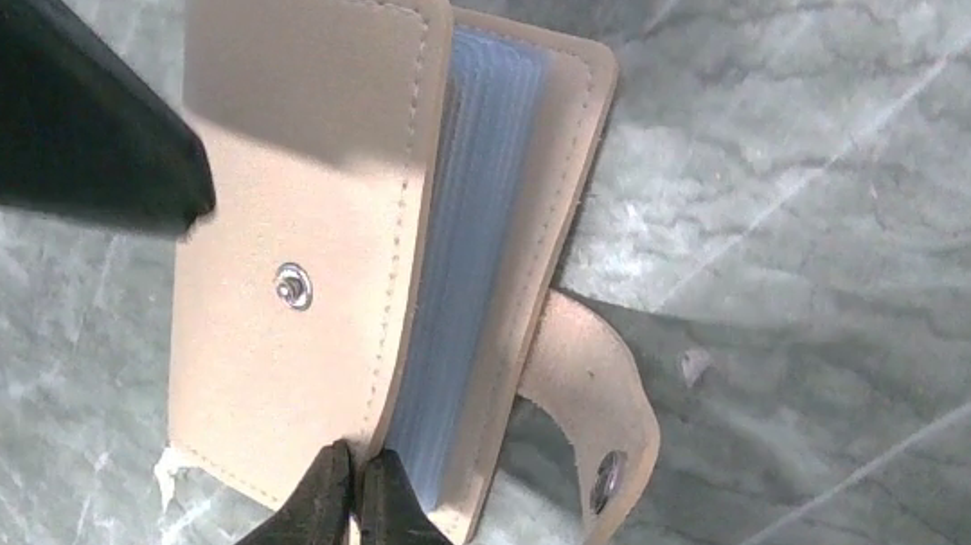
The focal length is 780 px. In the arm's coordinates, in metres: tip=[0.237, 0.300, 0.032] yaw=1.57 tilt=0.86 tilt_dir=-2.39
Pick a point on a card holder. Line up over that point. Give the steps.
Card holder: at (398, 117)
Spot straight below the gripper: (436, 430)
Offset right in the image ≈ 0.015 m, ignoring height (the point only appears left of the landing spot because of the viewpoint)
Offset up in the image ≈ 0.062 m
Image right, in the arm's axes = (cos(yaw), sin(yaw)) = (cos(1.57), sin(1.57)) = (0.001, 1.000)
Image up, in the arm's axes = (-sin(yaw), cos(yaw)) = (-1.000, 0.001)
Move = offset right × image right + offset up × image up = 0.015 × (0.001, 1.000) + 0.062 × (-1.000, 0.001) = (-0.062, 0.015) m
Target = tip + move = (0.237, 0.300) + (-0.062, 0.015) = (0.175, 0.315) m
Length of the move = √((-0.062)² + 0.015²) = 0.064 m
Lined up before the move (within 0.02 m)? 0.064 ≥ 0.02, so no
